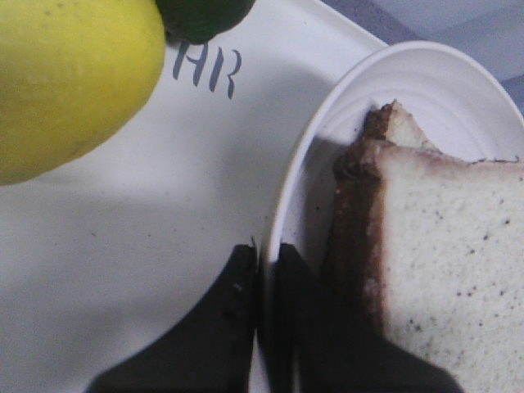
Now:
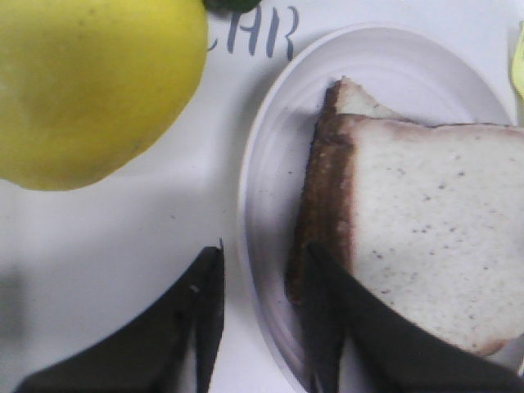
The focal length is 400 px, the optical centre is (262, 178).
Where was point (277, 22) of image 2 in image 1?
[222, 61]
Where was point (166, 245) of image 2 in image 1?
[81, 261]
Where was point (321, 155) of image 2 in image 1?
moved
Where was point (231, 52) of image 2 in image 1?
[176, 78]
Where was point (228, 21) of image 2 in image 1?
[176, 49]
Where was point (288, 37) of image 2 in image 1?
[230, 76]
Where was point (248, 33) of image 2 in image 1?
[194, 65]
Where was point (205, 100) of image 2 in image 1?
[144, 118]
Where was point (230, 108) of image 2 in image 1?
[168, 131]
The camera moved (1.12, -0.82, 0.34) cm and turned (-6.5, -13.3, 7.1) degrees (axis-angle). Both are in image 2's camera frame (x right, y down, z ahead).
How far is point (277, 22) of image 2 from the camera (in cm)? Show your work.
Match in image 1: (222, 61)
Lens distortion: small
Without the rotation = (222, 61) rotated by (6.5, 13.3, -7.1) degrees = (298, 10)
Disparity in x = 298 − 277 = 21 px
Pixels from centre = 298 − 262 = 36 px
Depth = (focal length × move right − pixels from centre × move ahead) ÷ disparity = (400 × 1.12 − 36 × 0.34) ÷ 21 = (448 − 12.24) ÷ 21 = 435.76 ÷ 21 = 20.8 cm
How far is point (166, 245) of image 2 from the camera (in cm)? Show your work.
Match in image 1: (81, 261)
Lens distortion: small
Without the rotation = (81, 261) rotated by (6.5, 13.3, -7.1) degrees = (194, 225)
Disparity in x = 194 − 166 = 28 px
Pixels from centre = 194 − 262 = -68 px
Depth = (focal length × move right − pixels from centre × move ahead) ÷ disparity = (400 × 1.12 − (-68) × 0.34) ÷ 28 = (448 − (-23.12)) ÷ 28 = 471.12 ÷ 28 = 16.8 cm
